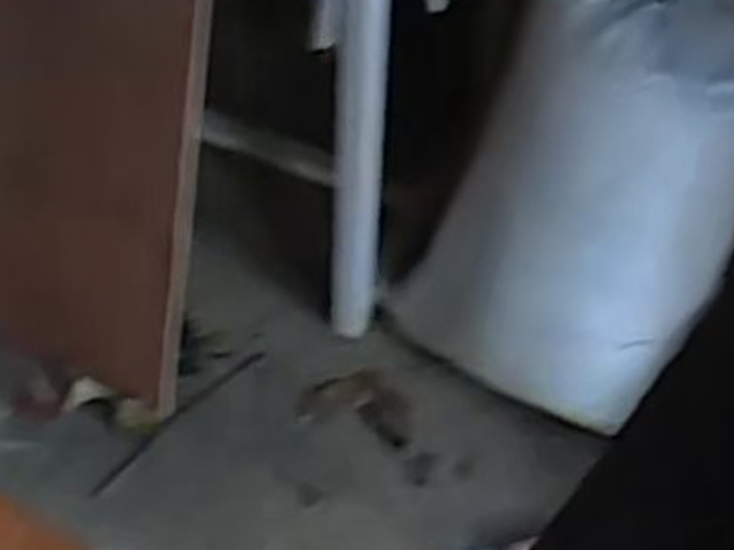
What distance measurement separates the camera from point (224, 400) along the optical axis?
1850mm

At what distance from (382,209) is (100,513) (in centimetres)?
58.6

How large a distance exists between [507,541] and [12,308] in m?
0.792

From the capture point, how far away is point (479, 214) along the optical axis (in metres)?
1.756

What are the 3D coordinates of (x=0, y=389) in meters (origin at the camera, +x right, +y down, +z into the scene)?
(-0.565, 0.177, 1.861)

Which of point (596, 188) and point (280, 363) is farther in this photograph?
point (280, 363)

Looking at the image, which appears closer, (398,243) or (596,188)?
(596,188)

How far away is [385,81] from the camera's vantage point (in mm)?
1592

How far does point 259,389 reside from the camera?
186.0cm

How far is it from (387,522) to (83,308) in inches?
21.78

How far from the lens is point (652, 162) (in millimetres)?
1607

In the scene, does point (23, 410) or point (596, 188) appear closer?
point (596, 188)

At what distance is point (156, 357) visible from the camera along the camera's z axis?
6.209ft

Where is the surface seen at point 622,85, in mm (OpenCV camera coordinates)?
(328, -244, 1570)

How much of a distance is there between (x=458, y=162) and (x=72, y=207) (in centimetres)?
58.1

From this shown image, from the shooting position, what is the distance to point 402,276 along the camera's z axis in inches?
74.89

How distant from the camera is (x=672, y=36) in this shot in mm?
1614

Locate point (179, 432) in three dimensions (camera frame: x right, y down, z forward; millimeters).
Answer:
(-279, 234, 1809)

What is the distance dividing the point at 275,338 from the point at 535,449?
1.451 feet

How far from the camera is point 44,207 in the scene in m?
1.754

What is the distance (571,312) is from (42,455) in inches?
31.00
